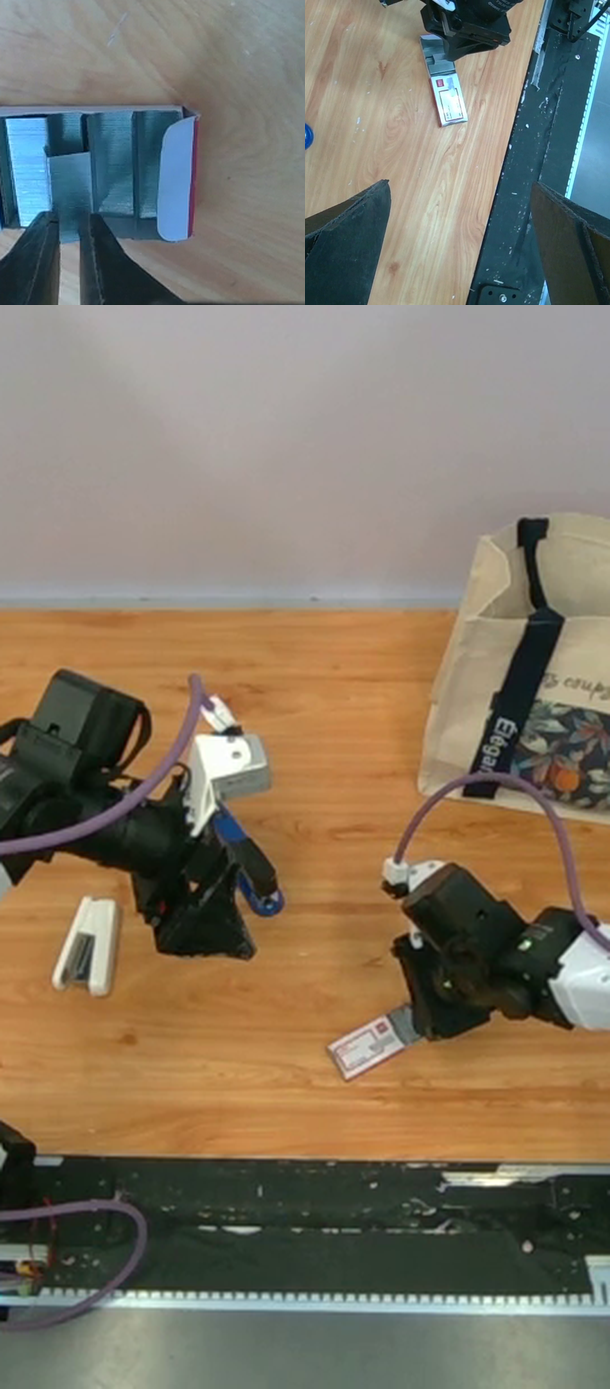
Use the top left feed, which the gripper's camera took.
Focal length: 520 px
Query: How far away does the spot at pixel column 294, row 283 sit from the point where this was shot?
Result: approx. 170mm
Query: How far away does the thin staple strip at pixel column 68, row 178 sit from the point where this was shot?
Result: approx. 147mm
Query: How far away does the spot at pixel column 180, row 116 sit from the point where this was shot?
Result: approx. 144mm
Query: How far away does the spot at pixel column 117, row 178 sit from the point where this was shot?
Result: approx. 151mm
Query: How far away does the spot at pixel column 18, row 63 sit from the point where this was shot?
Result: approx. 145mm
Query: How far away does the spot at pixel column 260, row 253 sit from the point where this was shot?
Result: approx. 167mm
